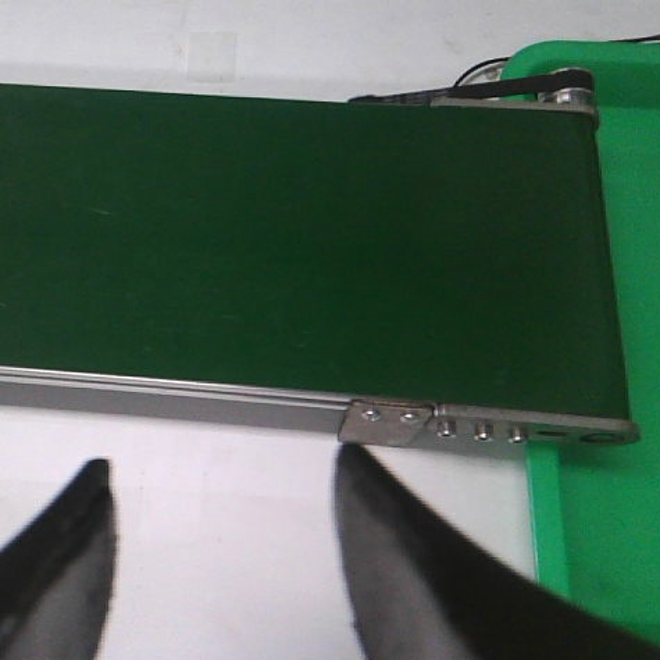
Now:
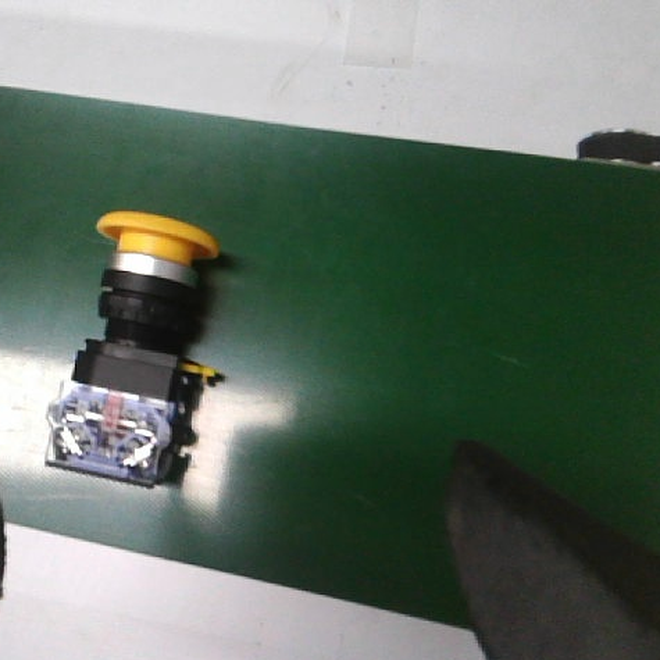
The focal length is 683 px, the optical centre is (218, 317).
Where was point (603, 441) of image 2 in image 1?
[351, 268]
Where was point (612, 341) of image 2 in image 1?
[353, 207]
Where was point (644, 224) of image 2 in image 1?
[369, 136]
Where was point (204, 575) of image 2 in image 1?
[94, 445]
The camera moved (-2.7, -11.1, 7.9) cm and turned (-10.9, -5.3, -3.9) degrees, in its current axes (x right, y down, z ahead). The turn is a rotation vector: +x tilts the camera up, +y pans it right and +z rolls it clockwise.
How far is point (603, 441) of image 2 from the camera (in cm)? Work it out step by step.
Same point in image 1: (351, 268)
Lens distortion: small
Without the rotation = (351, 268) rotated by (10.9, 5.3, 3.9) degrees = (431, 143)
Shift in y = 143 - 441 = -298 px
Pixels from centre = 143 - 317 = -174 px
Depth = (focal length · move down - pixels from centre · move ahead) / shift = (683 · (-11.1) - (-174) · 7.9) / (-298) = (-7581.3 - (-1374.6)) / (-298) = -6206.7 / (-298) = 20.8 cm
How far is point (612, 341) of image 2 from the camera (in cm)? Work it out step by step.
Same point in image 1: (353, 207)
Lens distortion: small
Without the rotation = (353, 207) rotated by (10.9, 5.3, 3.9) degrees = (441, 76)
Shift in y = 76 - 341 = -265 px
Pixels from centre = 76 - 317 = -241 px
Depth = (focal length · move down - pixels from centre · move ahead) / shift = (683 · (-11.1) - (-241) · 7.9) / (-265) = (-7581.3 - (-1903.9)) / (-265) = -5677.4 / (-265) = 21.4 cm
